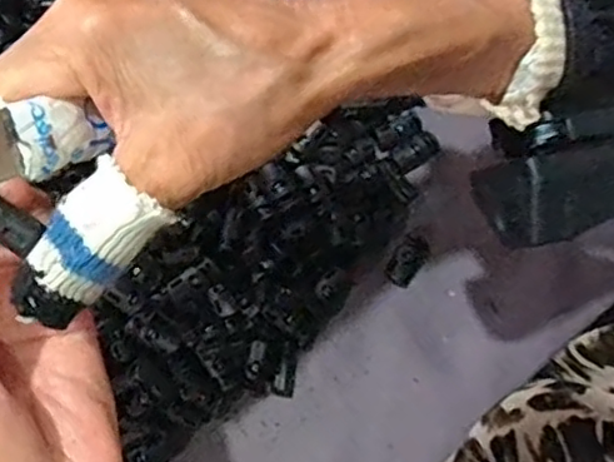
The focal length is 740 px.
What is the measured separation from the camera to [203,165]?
0.191 metres

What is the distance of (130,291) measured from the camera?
1.190 feet

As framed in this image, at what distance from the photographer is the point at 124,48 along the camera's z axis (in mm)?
187

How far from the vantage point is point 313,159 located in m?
0.396

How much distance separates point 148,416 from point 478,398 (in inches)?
6.67

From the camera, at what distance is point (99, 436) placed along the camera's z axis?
22.5 cm

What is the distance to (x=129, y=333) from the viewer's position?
37.1 cm

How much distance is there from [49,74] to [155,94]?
29mm

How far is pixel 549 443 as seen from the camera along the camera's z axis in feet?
1.126

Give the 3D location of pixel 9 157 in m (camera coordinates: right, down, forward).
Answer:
(-0.076, -0.018, 0.179)

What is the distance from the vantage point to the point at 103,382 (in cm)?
23.4

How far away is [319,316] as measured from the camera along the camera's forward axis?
40.2cm

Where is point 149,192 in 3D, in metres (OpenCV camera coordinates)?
(-0.041, -0.010, 0.188)

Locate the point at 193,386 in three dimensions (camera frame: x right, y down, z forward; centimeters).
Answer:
(-5.9, 7.6, 38.1)
